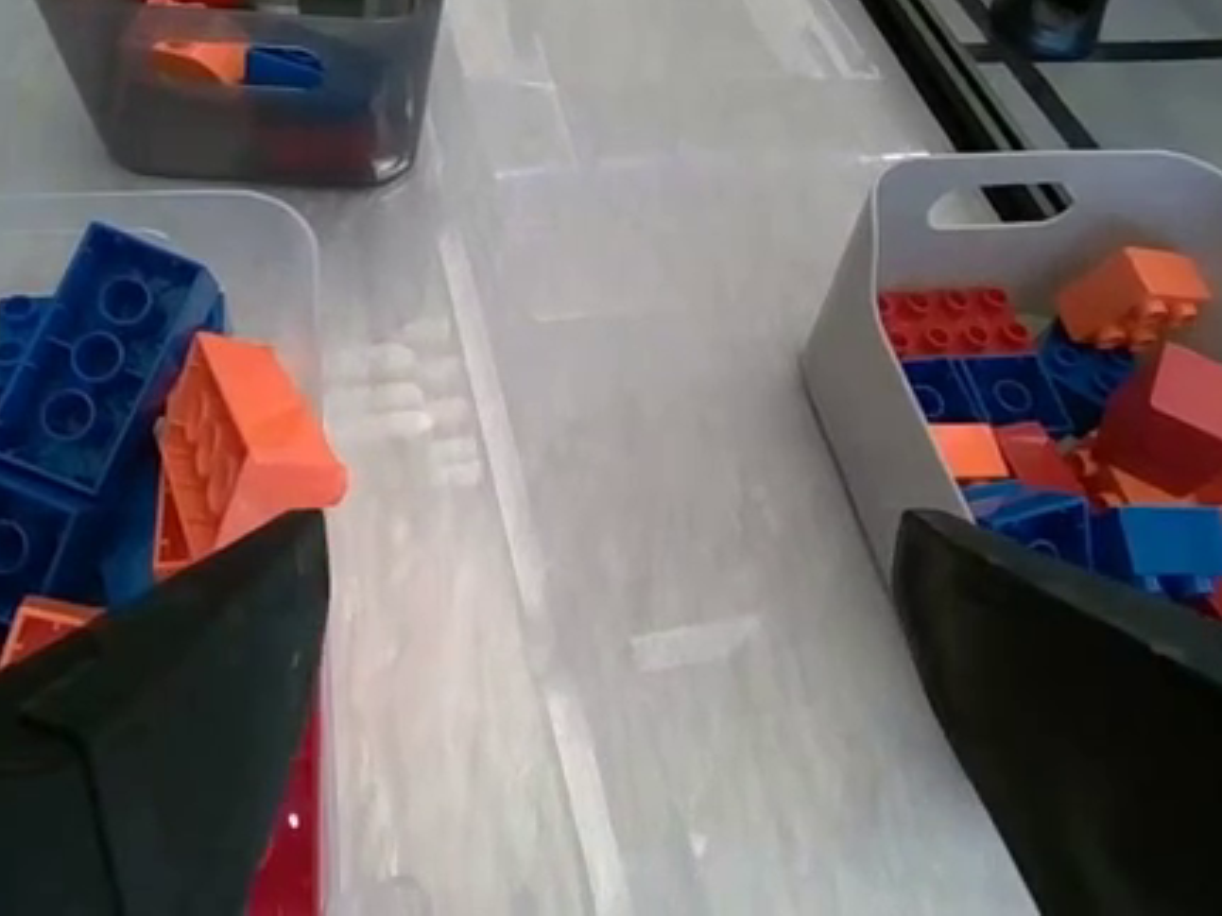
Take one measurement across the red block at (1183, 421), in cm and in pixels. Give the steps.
Real size ≈ 4.1 cm
Endpoints: (1155, 483), (1212, 360)
Size in pixels = sqrt((1212 - 1155)^2 + (483 - 360)^2) = 136 px
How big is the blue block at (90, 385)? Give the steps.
Real size ≈ 6.5 cm
Endpoints: (45, 475), (161, 248)
Size in pixels = sqrt((161 - 45)^2 + (475 - 248)^2) = 255 px
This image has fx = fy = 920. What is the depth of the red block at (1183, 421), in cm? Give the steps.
Depth = focal length * real size / size in pixels = 920 * 4.1 / 136 = 27.7 cm
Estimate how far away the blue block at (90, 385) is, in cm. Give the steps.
Depth = focal length * real size / size in pixels = 920 * 6.5 / 255 = 23.5 cm
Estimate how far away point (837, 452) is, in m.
0.321
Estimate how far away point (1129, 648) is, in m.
0.071
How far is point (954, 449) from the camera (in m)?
0.291
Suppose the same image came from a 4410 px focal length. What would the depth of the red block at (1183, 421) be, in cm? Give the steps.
Depth = focal length * real size / size in pixels = 4410 * 4.1 / 136 = 132.9 cm
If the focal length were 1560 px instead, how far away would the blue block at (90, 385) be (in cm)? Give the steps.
Depth = focal length * real size / size in pixels = 1560 * 6.5 / 255 = 39.8 cm
